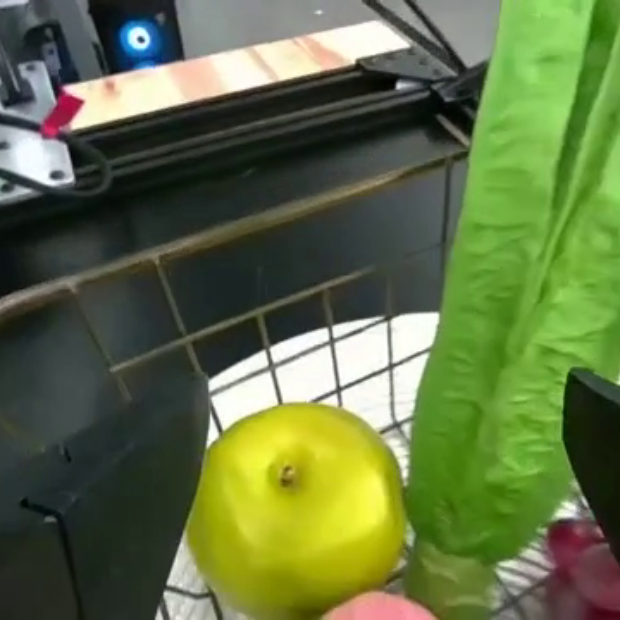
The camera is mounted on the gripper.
To centre the stalks near (574,259) in the shot, which way should the camera pan, right or left?
A: left B: right
Answer: B
If the stalks near (574,259) were removed, would the number of items to the left of the gripper, from the camera's view, go down?
A: yes B: no
Answer: B
In top-left-origin pixel coordinates, would checking whether the y of the stalks near (574,259) is below the y of the yellow-green apple near (297,505) numerically return true?
A: yes B: no
Answer: A
